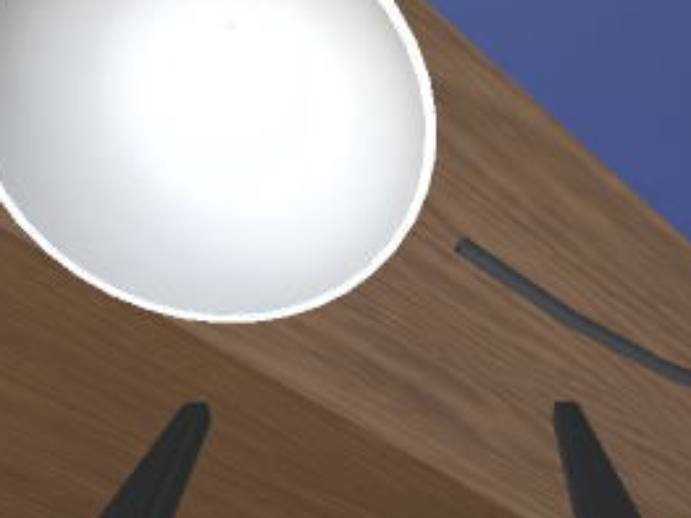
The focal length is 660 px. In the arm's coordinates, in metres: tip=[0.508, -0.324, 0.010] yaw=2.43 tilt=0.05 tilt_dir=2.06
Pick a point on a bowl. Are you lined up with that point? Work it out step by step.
Bowl: at (195, 101)
Going straight down, the gripper lands at: (385, 228)
Error right in the picture ≈ -0.058 m
Error up in the picture ≈ 0.034 m
Picture right, in the arm's axes = (cos(yaw), sin(yaw)) = (cos(2.43), sin(2.43)) = (-0.757, 0.653)
Picture up, in the arm's axes = (-sin(yaw), cos(yaw)) = (-0.653, -0.757)
Move = error right * picture right + error up * picture up = -0.058 * (-0.757, 0.653) + 0.034 * (-0.653, -0.757) = (0.022, -0.064) m
New position = tip + move = (0.508, -0.324) + (0.022, -0.064) = (0.530, -0.388) m
Length of the move = sqrt(0.022^2 + (-0.064)^2) = 0.068 m
Lined up (within 0.02 m)? 0.068 >= 0.02, so no
